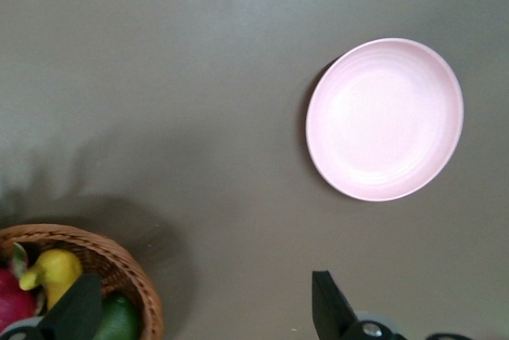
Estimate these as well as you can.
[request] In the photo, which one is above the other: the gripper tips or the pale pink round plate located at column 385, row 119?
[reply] the pale pink round plate located at column 385, row 119
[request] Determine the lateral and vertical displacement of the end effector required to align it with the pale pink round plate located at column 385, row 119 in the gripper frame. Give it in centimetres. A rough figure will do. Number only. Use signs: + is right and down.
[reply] [21, -6]
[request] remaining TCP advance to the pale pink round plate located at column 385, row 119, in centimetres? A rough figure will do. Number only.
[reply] 29
